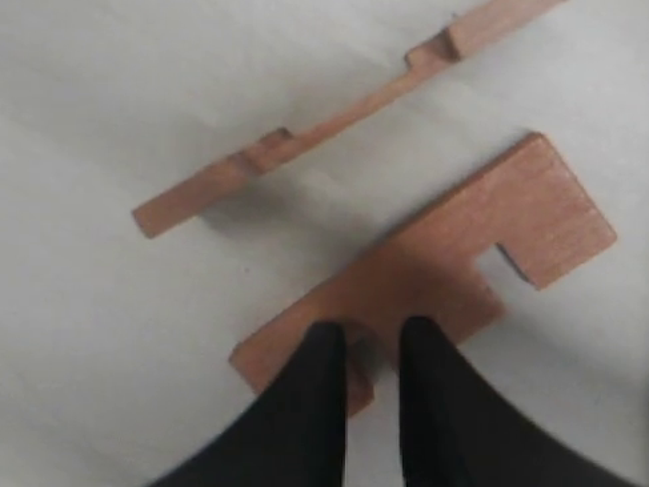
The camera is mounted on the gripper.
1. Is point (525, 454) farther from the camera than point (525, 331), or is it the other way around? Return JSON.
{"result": "point (525, 331)"}
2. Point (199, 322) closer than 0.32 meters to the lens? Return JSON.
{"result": true}
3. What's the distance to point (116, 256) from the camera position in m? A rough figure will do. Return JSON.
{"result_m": 0.13}
